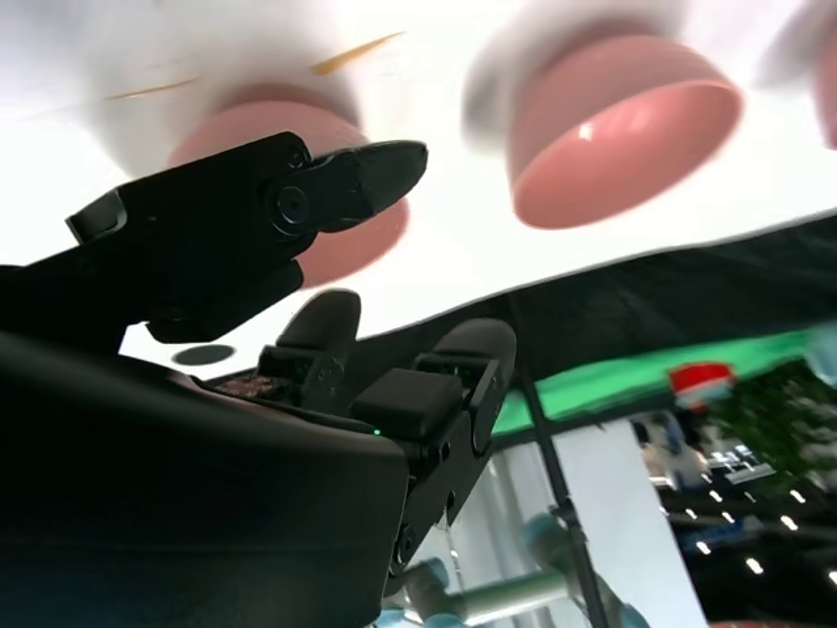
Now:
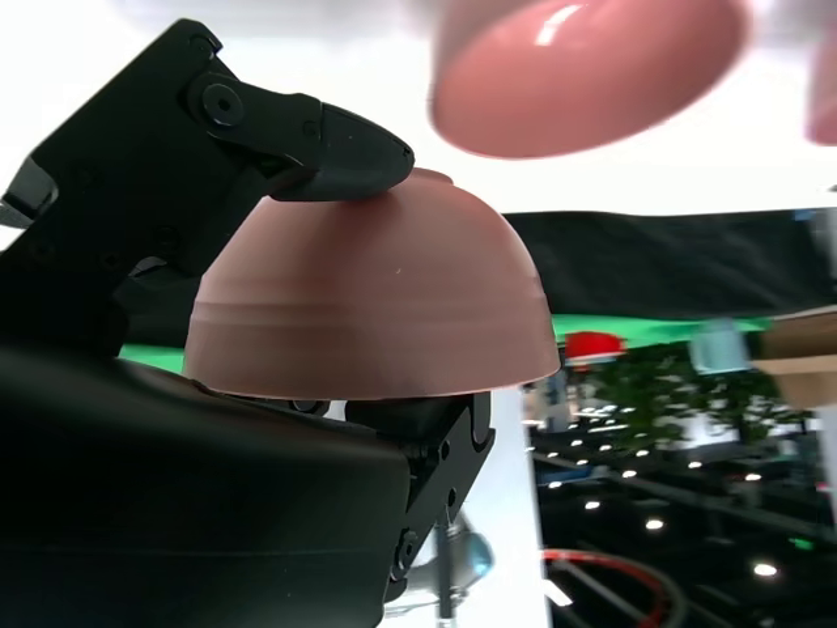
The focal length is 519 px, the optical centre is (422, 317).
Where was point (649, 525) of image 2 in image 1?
[832, 576]
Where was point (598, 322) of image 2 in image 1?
[697, 352]
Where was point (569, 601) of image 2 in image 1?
out of view
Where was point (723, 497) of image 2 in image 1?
out of view
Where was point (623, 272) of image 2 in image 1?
[709, 300]
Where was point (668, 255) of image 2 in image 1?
[751, 274]
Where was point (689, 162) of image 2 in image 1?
[740, 188]
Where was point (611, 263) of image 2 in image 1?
[695, 294]
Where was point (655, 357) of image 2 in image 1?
[778, 383]
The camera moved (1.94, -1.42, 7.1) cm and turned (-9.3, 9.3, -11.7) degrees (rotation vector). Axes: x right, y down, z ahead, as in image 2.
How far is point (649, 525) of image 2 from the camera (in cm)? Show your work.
Match in image 1: (832, 576)
Lens distortion: small
Corrected for the turn = (832, 576) rotated by (9.3, -9.3, 11.7) degrees = (647, 516)
Disparity in y = 516 − 525 = -9 px, too small to triangulate
Depth by eye ≈ 384.0 cm
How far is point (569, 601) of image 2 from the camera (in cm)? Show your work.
Match in image 1: out of view, so can't triangulate
Depth by eye ≈ 377.8 cm
